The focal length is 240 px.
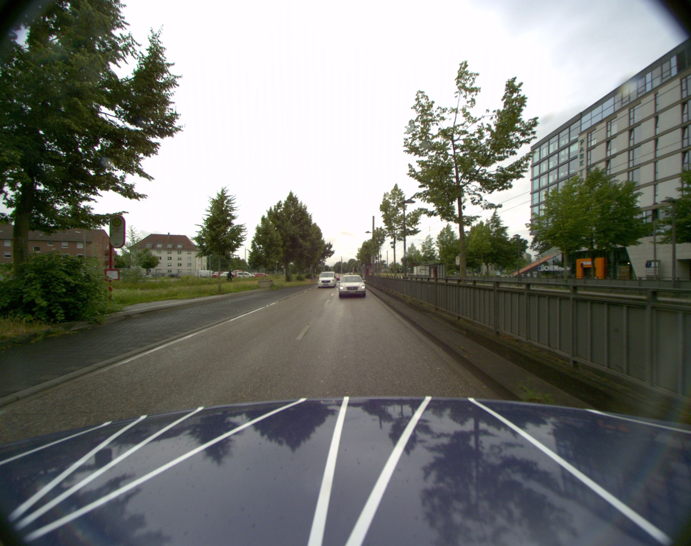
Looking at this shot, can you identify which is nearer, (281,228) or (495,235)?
(281,228)

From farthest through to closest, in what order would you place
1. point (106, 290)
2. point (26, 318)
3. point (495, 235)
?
point (495, 235) → point (106, 290) → point (26, 318)

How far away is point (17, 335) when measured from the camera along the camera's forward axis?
5458 millimetres

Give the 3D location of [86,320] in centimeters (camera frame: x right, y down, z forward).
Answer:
(-709, 122, 662)

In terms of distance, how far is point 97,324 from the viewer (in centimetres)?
701

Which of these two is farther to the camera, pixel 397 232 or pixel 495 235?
pixel 495 235

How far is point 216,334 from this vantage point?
6932mm

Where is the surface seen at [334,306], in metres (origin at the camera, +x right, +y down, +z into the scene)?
(-0.66, 1.58, 12.56)

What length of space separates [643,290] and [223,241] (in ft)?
77.0

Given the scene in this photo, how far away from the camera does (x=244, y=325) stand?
8.15 m

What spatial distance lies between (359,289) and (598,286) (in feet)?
47.0

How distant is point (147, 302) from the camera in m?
12.3

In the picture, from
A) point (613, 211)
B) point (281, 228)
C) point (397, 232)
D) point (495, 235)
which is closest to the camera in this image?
point (397, 232)

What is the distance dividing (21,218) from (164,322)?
14.3 ft

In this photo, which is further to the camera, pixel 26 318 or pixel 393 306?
pixel 393 306

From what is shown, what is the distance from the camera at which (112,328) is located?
714cm

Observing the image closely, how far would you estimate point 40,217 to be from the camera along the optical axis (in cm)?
716

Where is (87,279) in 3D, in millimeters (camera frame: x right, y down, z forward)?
(-7536, 107, 7059)

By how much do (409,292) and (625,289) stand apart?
42.8 ft

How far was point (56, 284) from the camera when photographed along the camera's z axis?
21.5 ft

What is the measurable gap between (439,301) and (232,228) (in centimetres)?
1594

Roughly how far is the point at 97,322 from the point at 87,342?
5.03ft

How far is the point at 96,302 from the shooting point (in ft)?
24.1
